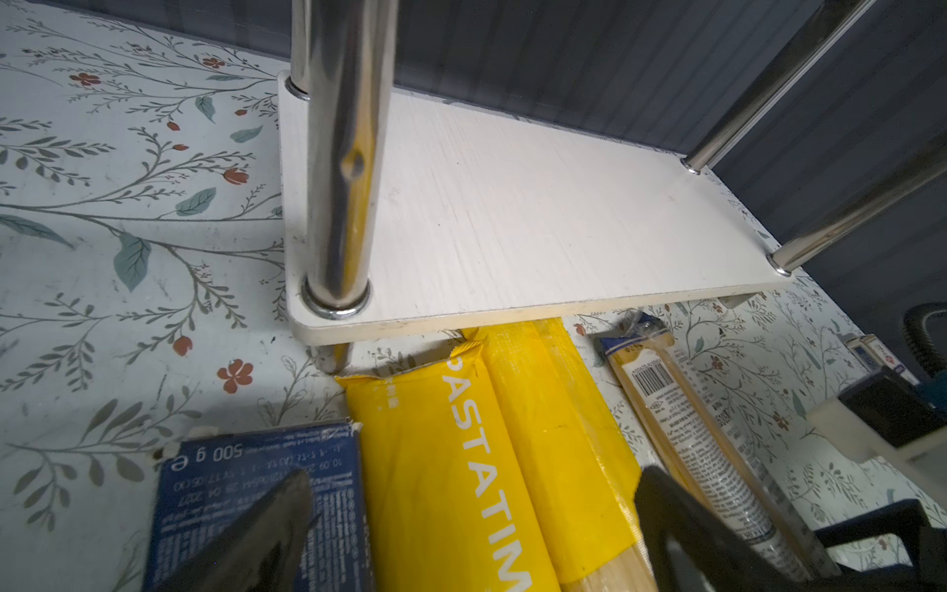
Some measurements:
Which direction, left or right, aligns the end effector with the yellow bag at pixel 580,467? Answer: Right.
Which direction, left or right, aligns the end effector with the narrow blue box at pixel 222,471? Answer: Left.
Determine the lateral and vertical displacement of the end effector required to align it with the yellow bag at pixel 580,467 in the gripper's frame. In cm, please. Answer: 6.2 cm right / 8.2 cm down.
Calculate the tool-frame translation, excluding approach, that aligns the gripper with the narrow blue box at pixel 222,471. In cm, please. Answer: 9.7 cm left / 2.7 cm down.
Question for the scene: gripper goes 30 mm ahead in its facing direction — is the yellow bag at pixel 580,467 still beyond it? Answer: Yes.
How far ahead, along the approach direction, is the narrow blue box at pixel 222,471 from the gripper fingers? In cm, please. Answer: 2.3 cm.
